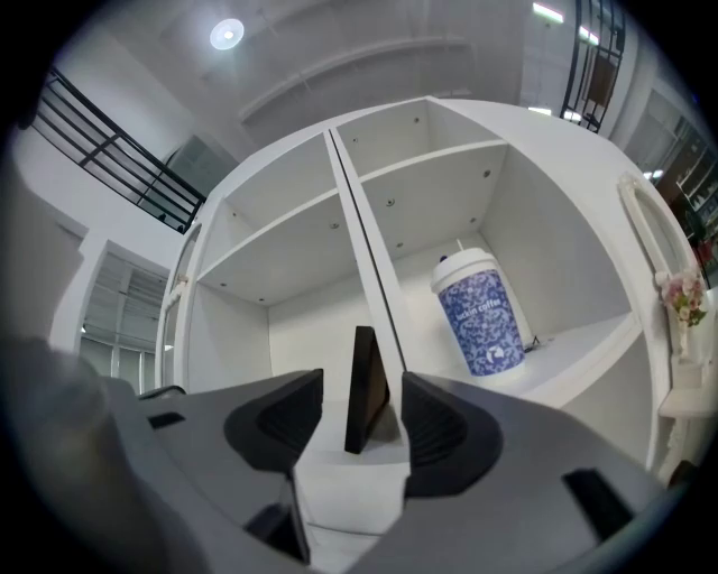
the depth at pixel (x=431, y=306)? 370 millimetres
Calculate the distance from pixel (x=452, y=360) to pixel (x=281, y=238). 418 millimetres
Find the distance between pixel (x=452, y=360) and the camera. 316 millimetres
How far is pixel (x=496, y=340) from me, looking through this camera? 137 millimetres
